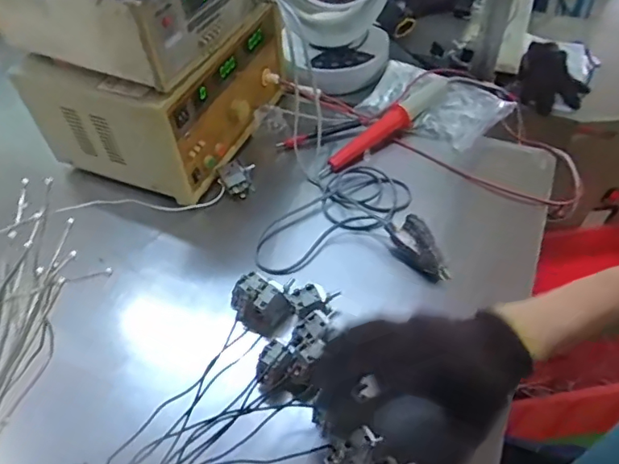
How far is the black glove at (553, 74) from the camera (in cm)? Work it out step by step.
Edge pixels: (547, 42), (547, 115)
Real size: about 15.0 cm
Size in the image = 115 - 42 = 73 px
Focal length: about 500 px
Depth = focal length * real size / size in the image = 500 * 15.0 / 73 = 102.7 cm
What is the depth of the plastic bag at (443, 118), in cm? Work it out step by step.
Edge pixels: (356, 108), (513, 103)
Real size: about 26.2 cm
Size in the image = sqrt((513 - 356)^2 + (108 - 103)^2) = 157 px
Depth = focal length * real size / size in the image = 500 * 26.2 / 157 = 83.4 cm
